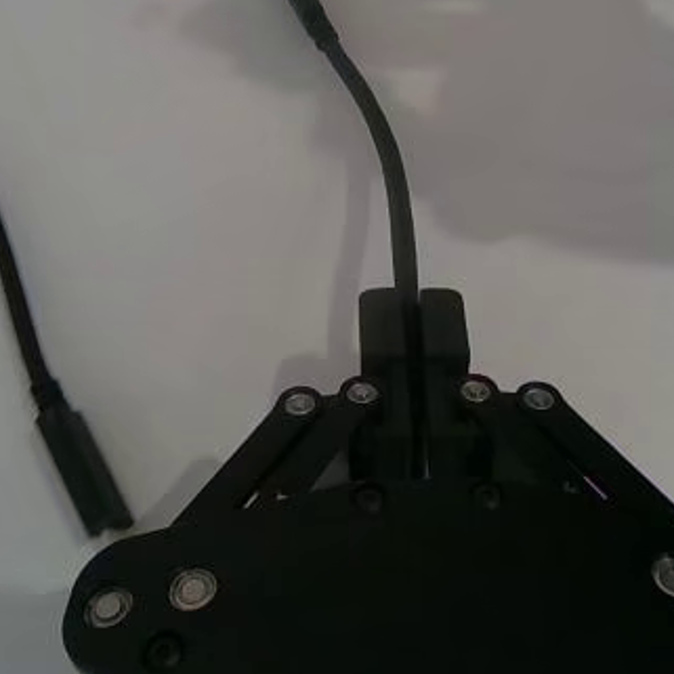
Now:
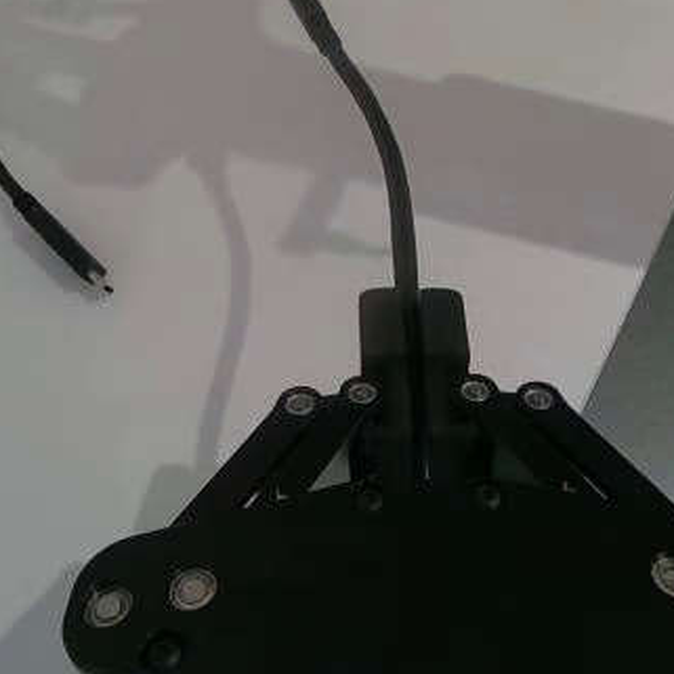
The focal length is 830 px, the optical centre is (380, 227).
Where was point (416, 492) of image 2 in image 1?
on the gripper
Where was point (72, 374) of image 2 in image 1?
hidden
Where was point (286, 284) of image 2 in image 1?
hidden
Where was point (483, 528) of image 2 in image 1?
on the gripper
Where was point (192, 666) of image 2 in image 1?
on the gripper
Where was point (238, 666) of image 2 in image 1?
on the gripper
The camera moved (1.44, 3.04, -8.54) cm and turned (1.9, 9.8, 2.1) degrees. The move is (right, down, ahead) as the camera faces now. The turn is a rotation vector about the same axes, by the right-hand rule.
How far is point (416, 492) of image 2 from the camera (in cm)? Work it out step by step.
Match in image 1: it moves with the camera, so can't triangulate
Depth by eye ~ 11.9 cm
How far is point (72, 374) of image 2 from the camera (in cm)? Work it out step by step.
Match in image 1: hidden, so can't triangulate
Depth by eye ~ 24.1 cm
